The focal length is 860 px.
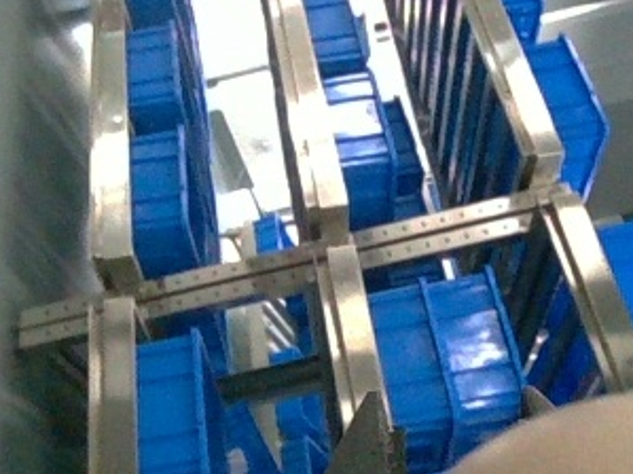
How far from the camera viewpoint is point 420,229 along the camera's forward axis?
2203 mm

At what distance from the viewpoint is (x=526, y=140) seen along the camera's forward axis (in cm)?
214.4

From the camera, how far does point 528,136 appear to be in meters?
2.135

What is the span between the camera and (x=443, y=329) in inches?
76.58

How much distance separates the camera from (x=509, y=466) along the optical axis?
82mm

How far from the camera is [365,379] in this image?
5.987 feet

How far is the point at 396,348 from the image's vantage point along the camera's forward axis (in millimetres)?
1939
